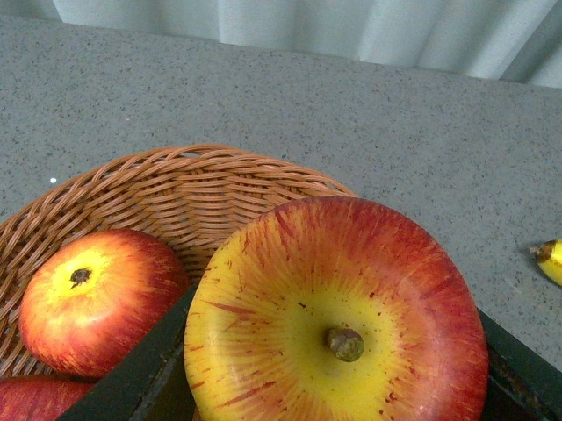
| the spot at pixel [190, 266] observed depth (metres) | 0.215 |
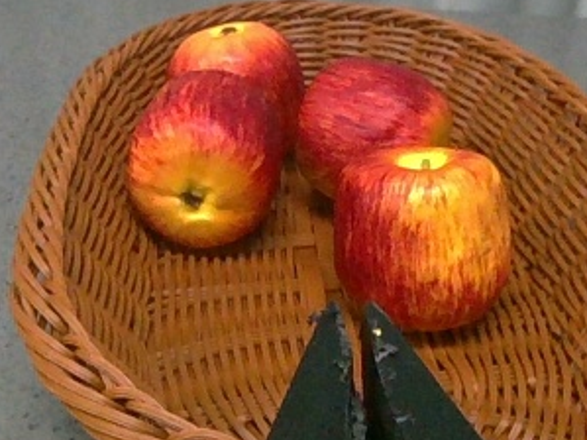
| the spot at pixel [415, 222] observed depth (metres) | 0.268 |
